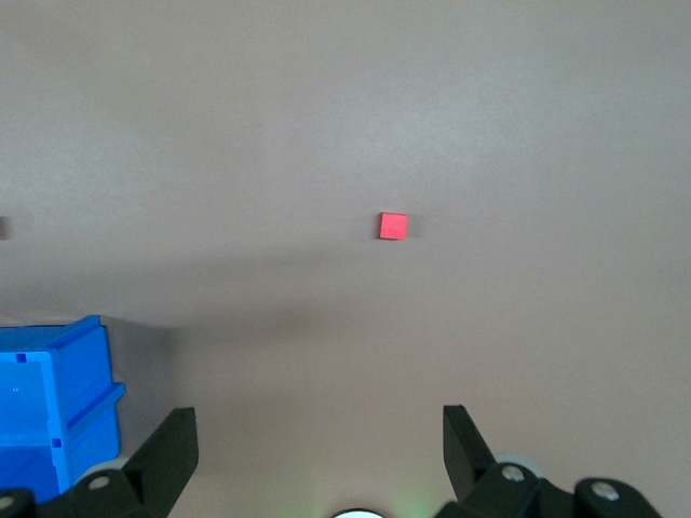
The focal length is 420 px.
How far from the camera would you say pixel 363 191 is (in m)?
0.623

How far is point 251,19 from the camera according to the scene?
0.585 metres

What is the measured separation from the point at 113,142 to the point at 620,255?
0.782 m

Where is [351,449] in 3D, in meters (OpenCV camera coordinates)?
(0.005, 0.315, 0.694)

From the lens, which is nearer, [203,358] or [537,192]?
[537,192]

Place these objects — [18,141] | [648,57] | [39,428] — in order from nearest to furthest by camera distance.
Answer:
[648,57]
[18,141]
[39,428]

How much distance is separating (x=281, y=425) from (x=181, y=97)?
1.755 feet

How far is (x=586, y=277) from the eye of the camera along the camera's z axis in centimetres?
63.6

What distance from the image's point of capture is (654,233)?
62.3cm

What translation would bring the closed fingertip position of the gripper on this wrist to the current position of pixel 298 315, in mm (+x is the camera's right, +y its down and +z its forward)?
(-67, 27, 493)

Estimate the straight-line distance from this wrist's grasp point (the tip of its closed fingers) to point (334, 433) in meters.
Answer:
0.573

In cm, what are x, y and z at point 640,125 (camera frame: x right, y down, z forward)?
(42.3, -19.5, 59.8)

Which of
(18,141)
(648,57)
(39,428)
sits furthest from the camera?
(39,428)

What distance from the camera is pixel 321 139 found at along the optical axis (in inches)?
24.06

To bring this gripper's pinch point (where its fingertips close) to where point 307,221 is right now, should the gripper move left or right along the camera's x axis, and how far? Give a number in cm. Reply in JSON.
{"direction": "left", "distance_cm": 5.1}

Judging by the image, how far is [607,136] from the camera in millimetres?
601

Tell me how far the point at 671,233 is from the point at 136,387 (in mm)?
874

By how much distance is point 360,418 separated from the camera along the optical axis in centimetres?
68.4

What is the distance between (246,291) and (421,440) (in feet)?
1.235

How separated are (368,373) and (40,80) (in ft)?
2.168

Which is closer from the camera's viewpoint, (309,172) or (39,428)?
(309,172)

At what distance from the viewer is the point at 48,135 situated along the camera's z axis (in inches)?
24.38

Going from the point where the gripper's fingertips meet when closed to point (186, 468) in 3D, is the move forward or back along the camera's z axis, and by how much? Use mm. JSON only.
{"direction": "back", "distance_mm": 25}

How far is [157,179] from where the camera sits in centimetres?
62.7

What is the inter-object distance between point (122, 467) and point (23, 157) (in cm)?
70.3

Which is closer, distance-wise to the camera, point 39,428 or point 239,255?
point 239,255

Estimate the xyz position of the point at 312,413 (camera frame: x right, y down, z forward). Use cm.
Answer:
(-5.9, 25.2, 68.5)
